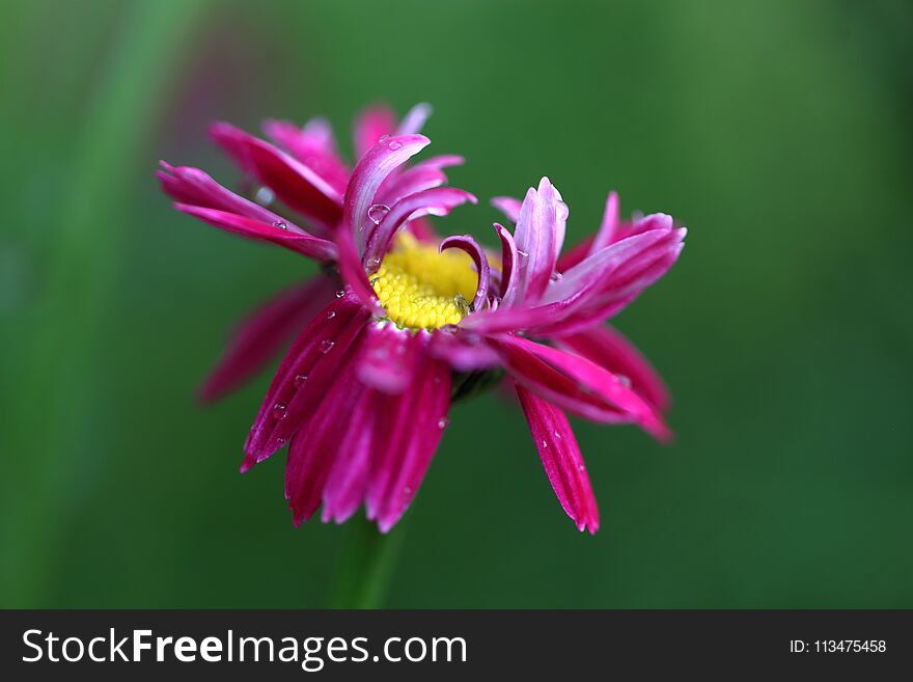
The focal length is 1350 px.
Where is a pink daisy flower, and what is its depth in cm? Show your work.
Position in the image: (424, 317)
Edge pixels: (167, 192), (661, 383)
Apparent size = sqrt((661 - 167)^2 + (383 - 192)^2) = 530 px
Actual size: about 5.6 cm
Depth = focal length * actual size / apparent size = 1350 * 5.6 / 530 = 14.3 cm
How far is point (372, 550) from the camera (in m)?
0.15
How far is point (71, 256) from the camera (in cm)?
19.0
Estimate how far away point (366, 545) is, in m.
0.15
